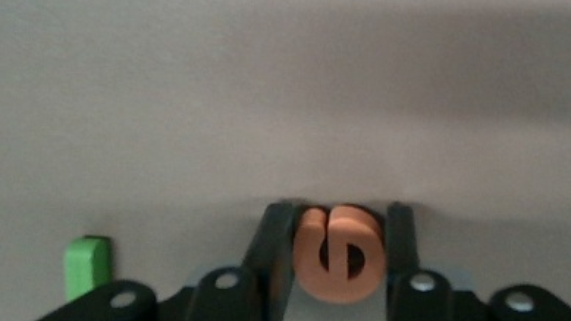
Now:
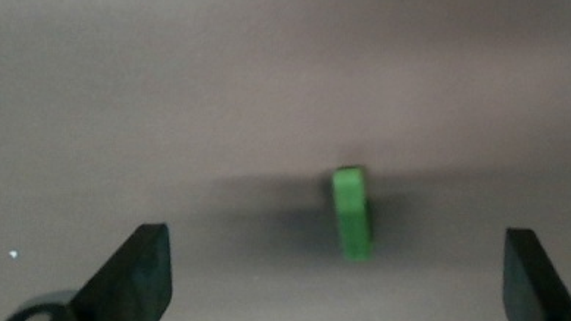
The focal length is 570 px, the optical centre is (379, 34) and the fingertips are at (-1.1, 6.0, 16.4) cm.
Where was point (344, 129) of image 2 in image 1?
[91, 195]
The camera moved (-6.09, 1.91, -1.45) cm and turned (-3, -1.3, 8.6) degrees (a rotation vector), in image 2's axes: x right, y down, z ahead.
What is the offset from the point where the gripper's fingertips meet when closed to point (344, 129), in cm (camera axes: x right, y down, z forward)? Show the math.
Match in image 1: (91, 195)
Lens distortion: small
Corrected for the turn = (91, 195) rotated by (3, 1.3, -8.6) degrees = (135, 201)
Disparity in x = 135 - 344 = -209 px
Pixels from centre = 135 - 379 = -244 px
Depth = (focal length × move right - pixels from centre × move ahead) / disparity = (570 × (-6.09) - (-244) × (-1.45)) / (-209) = (-3471.3 - 353.8) / (-209) = -3825.1 / (-209) = 18.3 cm
Right of the camera = (x - centre x) × depth / focal length = (344 - 379) × 18.3 / 570 = -1.1 cm
Down from the camera = (y - centre y) × depth / focal length = (129 - 34) × 18.3 / 570 = 3.0 cm
Offset = (right, down, depth) - fingertips = (-1.1, 3.0, 18.3) - (-1.1, 6.0, 16.4) = (0.0, -3.0, 1.9) cm
If I closed now, would that point be between the fingertips? no
